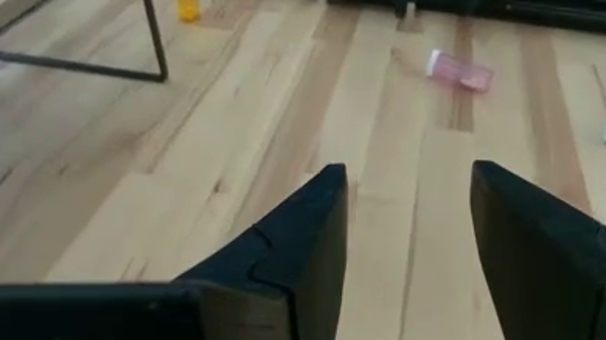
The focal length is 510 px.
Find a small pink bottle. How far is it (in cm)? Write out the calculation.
Pixel: (459, 72)
Edge pixels: (427, 61), (489, 82)
Size in pixels = √((489 − 427)² + (82 − 61)²) = 65 px
Actual size ≈ 6.3 cm
Depth = focal length × actual size / size in pixels = 510 × 6.3 / 65 = 49.4 cm
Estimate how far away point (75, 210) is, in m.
0.349
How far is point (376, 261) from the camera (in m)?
0.334
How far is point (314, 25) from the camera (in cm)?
57.3
